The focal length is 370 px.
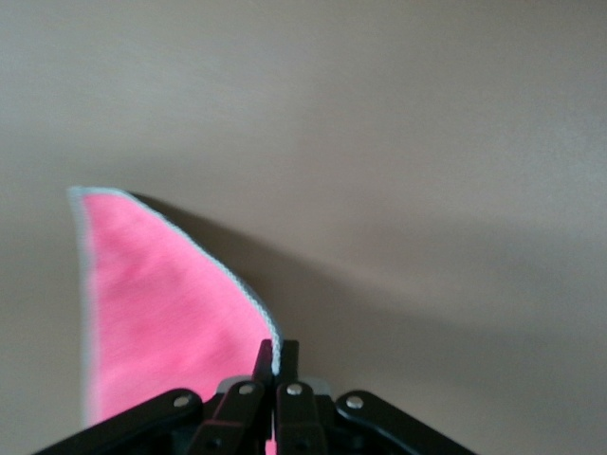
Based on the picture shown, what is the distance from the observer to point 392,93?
23.9cm

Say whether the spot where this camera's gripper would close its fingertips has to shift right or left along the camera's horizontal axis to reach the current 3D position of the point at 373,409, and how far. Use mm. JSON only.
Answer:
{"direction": "right", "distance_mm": 30}

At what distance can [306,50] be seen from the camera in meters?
0.239

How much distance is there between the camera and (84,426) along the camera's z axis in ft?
1.030

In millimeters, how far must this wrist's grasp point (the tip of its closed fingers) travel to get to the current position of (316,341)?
117

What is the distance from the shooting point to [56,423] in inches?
12.47

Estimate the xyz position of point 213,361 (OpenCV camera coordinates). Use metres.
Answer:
(-0.062, 0.090, 0.247)

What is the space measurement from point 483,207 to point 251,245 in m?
0.163

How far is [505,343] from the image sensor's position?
0.862ft

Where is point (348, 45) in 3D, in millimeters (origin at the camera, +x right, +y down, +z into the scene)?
(28, -118, 236)

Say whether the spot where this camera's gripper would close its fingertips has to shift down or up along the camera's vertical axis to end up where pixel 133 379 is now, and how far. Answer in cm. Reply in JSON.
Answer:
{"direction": "down", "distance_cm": 5.0}

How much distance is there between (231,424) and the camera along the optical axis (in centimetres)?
9.6

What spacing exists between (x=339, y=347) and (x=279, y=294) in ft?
0.198

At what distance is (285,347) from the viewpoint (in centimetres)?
15.0

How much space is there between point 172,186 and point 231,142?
55mm

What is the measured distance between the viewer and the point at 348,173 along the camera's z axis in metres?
0.252

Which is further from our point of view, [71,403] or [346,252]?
[71,403]

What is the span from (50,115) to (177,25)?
11.6 cm

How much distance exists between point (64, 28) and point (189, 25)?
90mm

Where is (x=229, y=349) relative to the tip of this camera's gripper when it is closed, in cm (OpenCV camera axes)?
(-4.1, 2.1, 8.1)

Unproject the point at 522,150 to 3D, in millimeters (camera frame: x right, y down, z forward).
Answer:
(141, -51, 237)

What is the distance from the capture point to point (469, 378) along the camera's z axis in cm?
27.1

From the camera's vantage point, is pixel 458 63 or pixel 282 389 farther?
pixel 458 63

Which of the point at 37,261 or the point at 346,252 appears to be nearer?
the point at 346,252

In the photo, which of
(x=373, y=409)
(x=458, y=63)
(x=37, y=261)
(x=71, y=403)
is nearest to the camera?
(x=373, y=409)

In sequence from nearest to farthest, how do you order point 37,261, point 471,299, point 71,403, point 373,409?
point 373,409
point 471,299
point 37,261
point 71,403

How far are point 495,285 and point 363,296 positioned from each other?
0.092 metres
